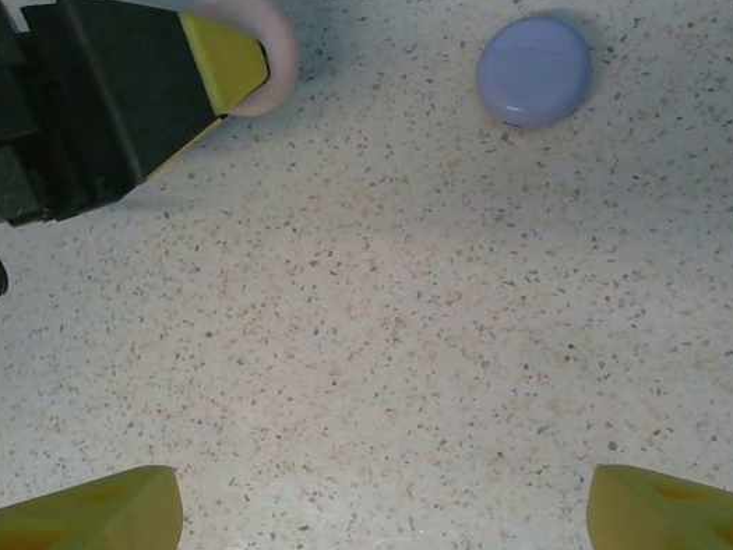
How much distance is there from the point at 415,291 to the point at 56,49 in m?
0.168

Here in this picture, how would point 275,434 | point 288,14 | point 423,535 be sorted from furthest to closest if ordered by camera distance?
point 288,14, point 275,434, point 423,535

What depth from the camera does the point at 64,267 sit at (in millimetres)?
333

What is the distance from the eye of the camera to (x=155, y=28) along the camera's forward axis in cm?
18.2

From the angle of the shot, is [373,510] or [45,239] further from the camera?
[45,239]

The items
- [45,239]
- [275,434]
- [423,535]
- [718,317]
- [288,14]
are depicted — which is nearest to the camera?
[718,317]

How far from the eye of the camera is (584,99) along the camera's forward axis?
245 millimetres

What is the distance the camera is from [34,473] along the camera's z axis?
321 mm

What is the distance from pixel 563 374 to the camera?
23.3 cm

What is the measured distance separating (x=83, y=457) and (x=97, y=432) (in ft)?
0.057

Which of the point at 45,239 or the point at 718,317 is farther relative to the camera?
the point at 45,239

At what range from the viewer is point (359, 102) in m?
0.282

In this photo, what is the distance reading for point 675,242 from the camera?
226 mm

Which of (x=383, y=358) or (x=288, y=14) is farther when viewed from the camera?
(x=288, y=14)

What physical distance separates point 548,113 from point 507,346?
0.336 ft

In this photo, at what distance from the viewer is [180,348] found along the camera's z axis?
298 millimetres

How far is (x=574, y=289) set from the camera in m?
0.236

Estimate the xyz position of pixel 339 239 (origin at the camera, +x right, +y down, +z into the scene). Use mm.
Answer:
(-13, -18, 276)

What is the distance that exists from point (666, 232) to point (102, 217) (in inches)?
11.87

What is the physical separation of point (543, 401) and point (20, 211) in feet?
0.676

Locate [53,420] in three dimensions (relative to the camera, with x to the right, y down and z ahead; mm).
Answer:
(-185, 86, 321)

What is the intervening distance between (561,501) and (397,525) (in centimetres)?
7.4

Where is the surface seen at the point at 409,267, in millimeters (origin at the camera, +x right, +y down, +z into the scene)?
(21, -4, 262)
